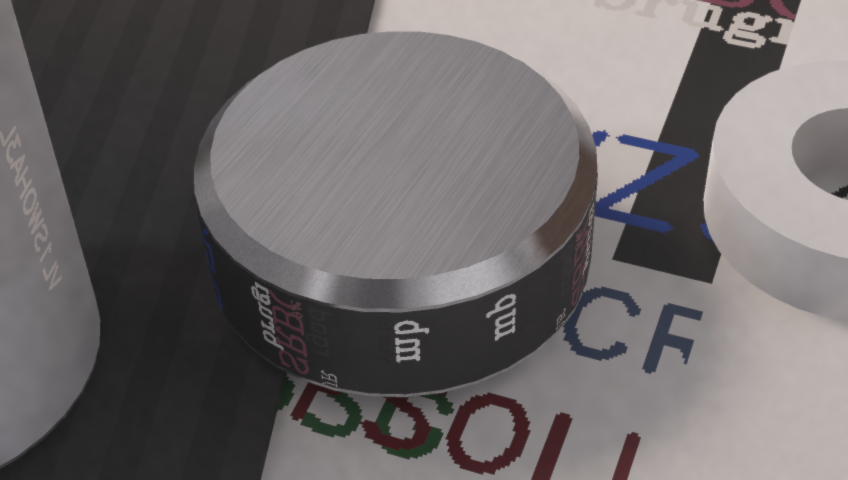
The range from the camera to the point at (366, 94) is 31.2 cm.
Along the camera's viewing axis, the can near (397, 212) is 28.6 cm out.
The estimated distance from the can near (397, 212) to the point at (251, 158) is 3.5 cm.
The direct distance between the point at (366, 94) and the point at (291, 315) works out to 5.7 cm.
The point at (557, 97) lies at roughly 30.9 cm from the camera.
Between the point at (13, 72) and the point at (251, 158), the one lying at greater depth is the point at (251, 158).
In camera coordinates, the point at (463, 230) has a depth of 28.2 cm.
